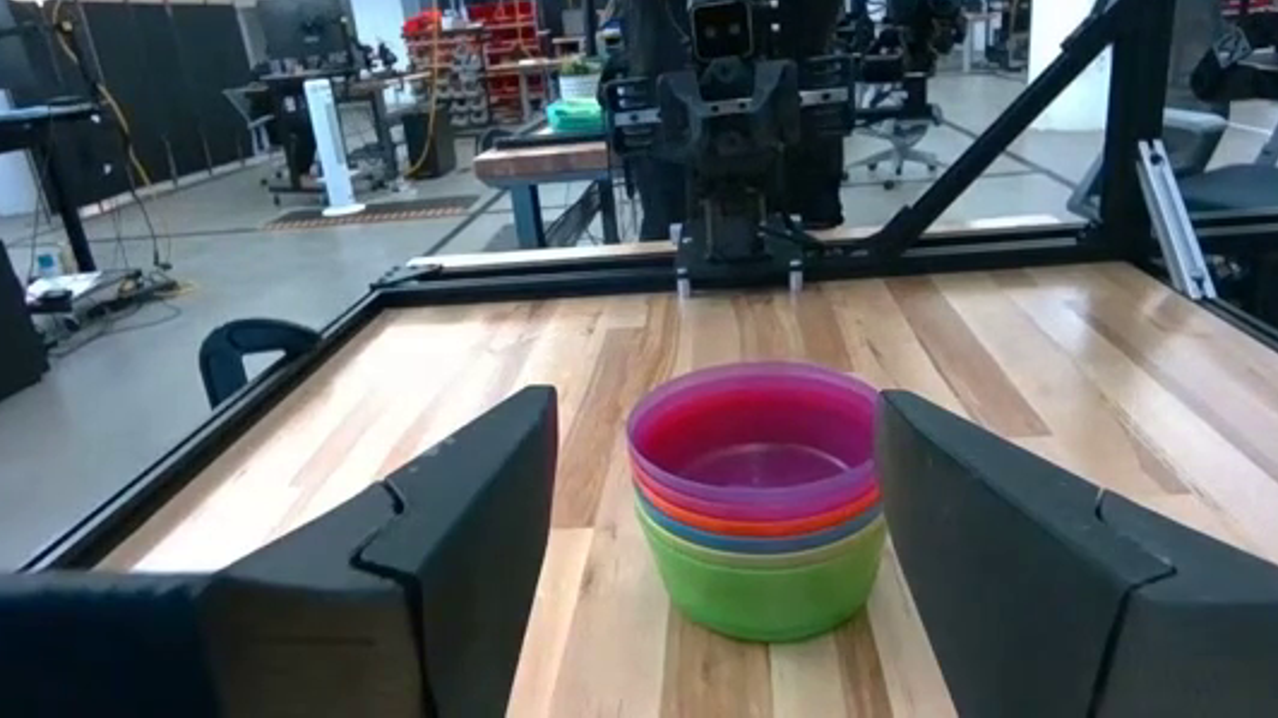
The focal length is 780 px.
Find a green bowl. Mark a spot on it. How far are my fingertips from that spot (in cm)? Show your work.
Where the fingertips would meet: pixel (730, 429), depth: about 11.0 cm
Green bowl: pixel (774, 606), depth: about 31.8 cm
Ahead = object depth - fingertip depth = 31.8 - 11.0 = 20.8 cm
Right of the fingertips: about 3.7 cm
Down from the fingertips: about 10.9 cm
Straight-line distance = sqrt(ahead^2 + right^2 + down^2) = sqrt(20.8^2 + 3.7^2 + 10.9^2) = 23.8 cm
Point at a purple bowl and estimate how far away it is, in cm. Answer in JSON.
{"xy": [753, 431], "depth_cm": 39.3}
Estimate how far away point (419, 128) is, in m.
5.390
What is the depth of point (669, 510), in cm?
31.9
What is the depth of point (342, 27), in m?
5.066
